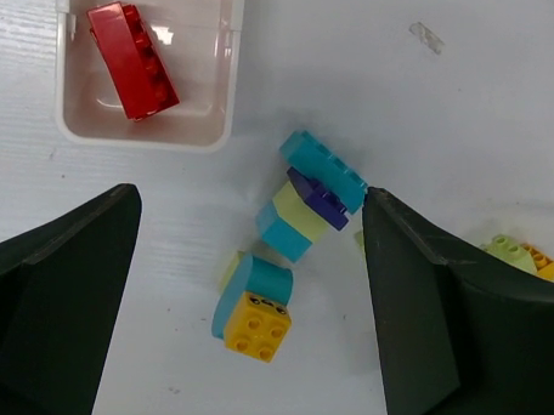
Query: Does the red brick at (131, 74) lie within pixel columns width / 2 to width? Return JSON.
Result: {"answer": "no"}
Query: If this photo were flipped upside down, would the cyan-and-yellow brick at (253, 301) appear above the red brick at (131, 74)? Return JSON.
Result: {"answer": "yes"}
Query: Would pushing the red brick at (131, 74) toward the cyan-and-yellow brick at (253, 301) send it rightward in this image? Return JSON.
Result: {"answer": "yes"}
